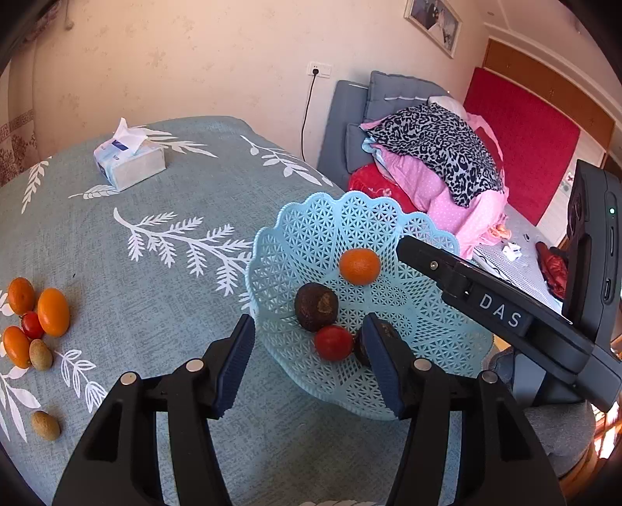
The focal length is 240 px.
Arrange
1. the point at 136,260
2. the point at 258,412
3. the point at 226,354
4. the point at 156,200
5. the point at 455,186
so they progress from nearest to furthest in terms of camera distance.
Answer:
the point at 226,354
the point at 258,412
the point at 136,260
the point at 156,200
the point at 455,186

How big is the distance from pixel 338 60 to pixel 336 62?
0.02m

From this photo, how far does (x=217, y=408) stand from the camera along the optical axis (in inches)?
2.36

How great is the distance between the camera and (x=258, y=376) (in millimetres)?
156

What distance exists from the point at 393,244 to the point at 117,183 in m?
0.37

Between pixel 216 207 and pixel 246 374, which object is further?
pixel 216 207

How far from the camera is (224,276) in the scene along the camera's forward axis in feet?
0.69

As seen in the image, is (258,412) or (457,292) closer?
(457,292)

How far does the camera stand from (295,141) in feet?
4.57

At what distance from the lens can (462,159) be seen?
0.94m

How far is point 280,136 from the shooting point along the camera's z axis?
130.2 centimetres

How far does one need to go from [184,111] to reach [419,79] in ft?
5.68

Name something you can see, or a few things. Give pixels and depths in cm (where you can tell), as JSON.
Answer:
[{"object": "small tomato", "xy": [32, 325]}, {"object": "leaf-patterned tablecloth", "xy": [155, 272], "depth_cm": 19.3}, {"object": "light blue lattice basket", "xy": [388, 218], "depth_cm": 25.2}, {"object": "tissue box", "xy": [128, 157], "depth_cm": 24.1}, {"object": "red tomato", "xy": [334, 342], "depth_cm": 16.0}]

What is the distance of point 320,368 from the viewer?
0.15m

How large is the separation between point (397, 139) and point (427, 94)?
79.7 cm

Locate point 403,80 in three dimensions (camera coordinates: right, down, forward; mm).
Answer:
(652, -1215, 1223)

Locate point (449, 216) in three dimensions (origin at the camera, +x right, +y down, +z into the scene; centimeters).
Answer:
(69.3, -20.1, 102.6)

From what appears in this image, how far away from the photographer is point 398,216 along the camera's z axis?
0.25 metres
